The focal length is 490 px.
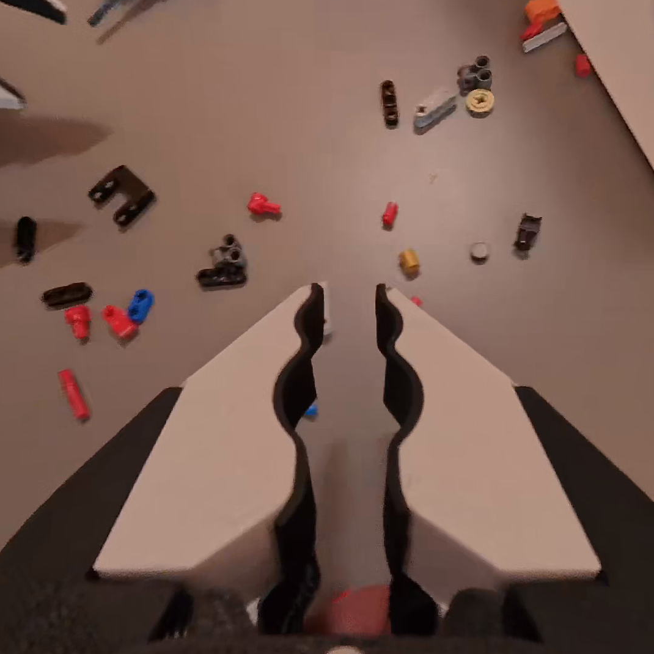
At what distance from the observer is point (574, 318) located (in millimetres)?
202

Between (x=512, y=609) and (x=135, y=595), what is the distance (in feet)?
0.15

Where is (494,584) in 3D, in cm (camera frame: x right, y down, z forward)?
(2.1, 3.3, 6.1)

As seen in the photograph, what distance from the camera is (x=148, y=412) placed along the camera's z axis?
0.09 m

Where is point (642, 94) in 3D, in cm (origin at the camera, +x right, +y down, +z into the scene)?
(14.5, -10.6, 22.2)

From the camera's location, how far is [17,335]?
0.24 meters

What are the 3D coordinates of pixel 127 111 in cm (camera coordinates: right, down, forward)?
(-10.6, -11.5, 27.2)

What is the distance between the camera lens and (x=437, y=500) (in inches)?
2.80

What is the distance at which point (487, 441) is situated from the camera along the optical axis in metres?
0.08

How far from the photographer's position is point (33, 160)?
27.3 cm

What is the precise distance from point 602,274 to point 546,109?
8.7cm

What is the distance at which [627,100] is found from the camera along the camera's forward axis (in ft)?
0.73

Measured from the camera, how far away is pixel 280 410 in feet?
0.29

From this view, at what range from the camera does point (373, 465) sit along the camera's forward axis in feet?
0.65
